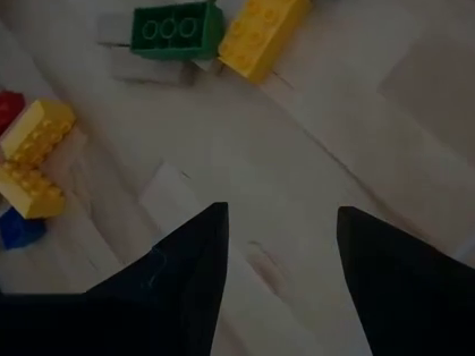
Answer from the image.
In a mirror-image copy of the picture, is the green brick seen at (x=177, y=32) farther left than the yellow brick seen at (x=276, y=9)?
no

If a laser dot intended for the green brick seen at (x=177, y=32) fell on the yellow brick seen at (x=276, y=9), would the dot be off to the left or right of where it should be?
right

